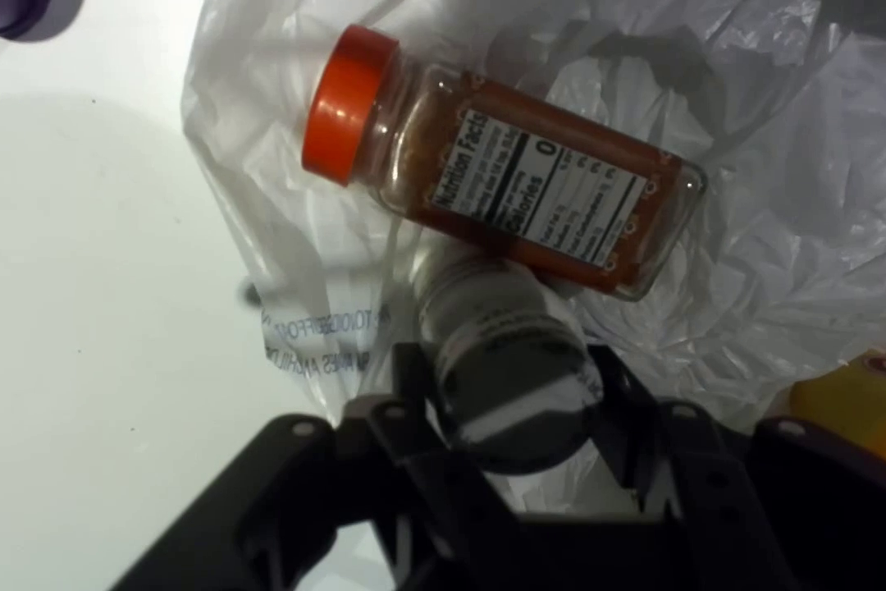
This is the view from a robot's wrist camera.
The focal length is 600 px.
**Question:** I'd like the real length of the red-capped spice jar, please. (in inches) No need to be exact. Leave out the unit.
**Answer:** 4

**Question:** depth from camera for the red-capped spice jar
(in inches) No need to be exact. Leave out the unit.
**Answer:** 6

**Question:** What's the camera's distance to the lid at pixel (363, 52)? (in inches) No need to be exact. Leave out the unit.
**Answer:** 6

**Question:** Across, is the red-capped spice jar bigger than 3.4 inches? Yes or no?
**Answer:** No

